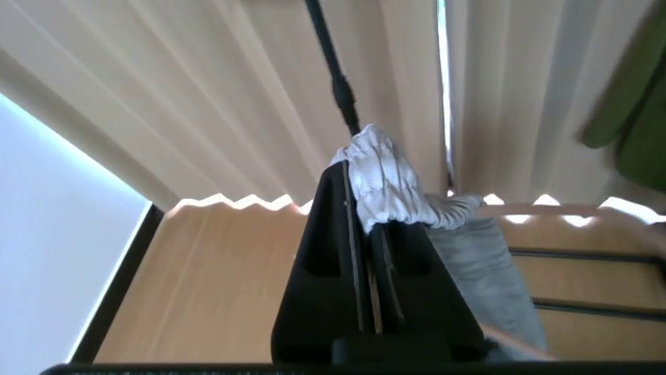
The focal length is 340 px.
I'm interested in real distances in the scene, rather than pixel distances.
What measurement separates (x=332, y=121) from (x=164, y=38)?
48.3cm

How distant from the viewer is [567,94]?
0.775m

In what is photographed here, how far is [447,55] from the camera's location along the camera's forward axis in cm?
72.2

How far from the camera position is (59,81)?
3.562 feet

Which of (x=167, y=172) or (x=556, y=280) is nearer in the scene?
(x=556, y=280)

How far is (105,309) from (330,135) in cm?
130.2

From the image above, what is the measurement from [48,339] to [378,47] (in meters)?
1.573

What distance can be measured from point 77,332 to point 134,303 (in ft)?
0.763

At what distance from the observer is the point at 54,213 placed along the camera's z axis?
4.209 ft

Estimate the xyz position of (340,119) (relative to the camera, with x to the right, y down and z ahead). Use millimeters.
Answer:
(26, -201, 1010)

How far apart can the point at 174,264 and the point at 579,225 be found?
5.411 feet

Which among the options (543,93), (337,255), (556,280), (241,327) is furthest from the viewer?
(241,327)

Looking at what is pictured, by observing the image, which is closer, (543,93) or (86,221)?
(543,93)

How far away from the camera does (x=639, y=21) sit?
61.0 cm

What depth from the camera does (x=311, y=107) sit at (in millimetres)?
960

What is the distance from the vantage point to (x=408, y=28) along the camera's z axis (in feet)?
2.375

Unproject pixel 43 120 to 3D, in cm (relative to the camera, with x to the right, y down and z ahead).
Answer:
(-100.3, -23.4, 117.8)

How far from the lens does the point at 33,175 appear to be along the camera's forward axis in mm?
1202

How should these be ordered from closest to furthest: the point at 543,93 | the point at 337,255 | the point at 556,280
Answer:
the point at 337,255 → the point at 543,93 → the point at 556,280

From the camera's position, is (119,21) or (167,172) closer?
(119,21)

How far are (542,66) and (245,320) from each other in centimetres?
126.9

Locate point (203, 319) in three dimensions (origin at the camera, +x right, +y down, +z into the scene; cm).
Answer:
(-53.2, 54.5, 141.4)

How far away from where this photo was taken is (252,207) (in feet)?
5.322
